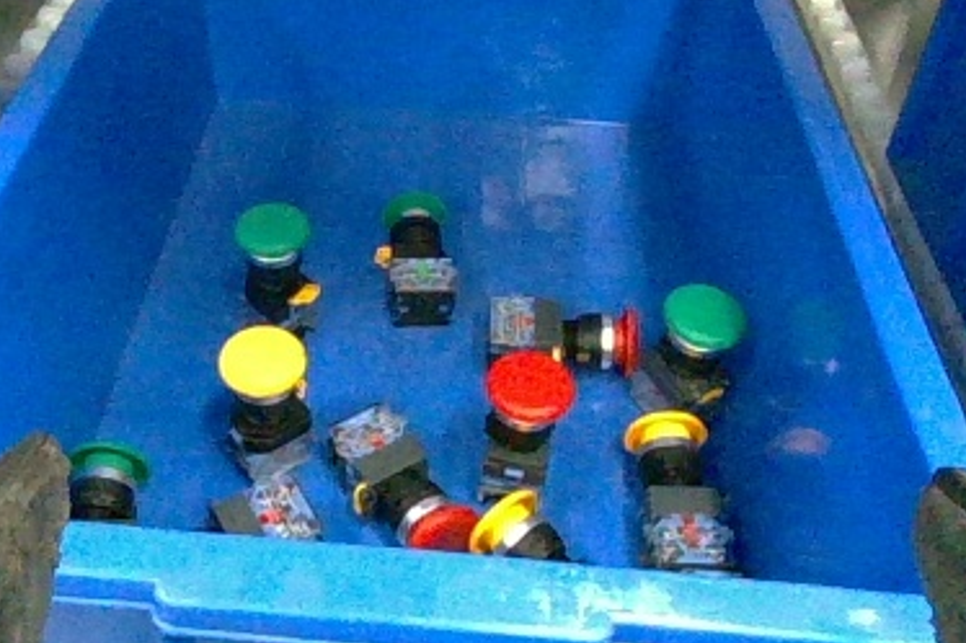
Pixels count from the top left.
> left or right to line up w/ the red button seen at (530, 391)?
Right
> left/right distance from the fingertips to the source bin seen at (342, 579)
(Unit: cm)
Left: 2.1 centimetres
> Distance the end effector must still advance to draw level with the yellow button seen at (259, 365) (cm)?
29.9 centimetres
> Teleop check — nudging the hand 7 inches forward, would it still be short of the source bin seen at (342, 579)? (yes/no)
No
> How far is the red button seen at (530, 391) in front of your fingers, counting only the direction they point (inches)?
11.4 inches
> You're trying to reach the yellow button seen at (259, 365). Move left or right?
Left
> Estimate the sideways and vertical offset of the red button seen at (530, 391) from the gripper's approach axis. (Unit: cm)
Right: 5.5 centimetres, then down: 21.4 centimetres
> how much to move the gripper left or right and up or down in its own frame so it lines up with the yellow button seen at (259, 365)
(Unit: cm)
Left: 6.6 centimetres, then down: 20.6 centimetres
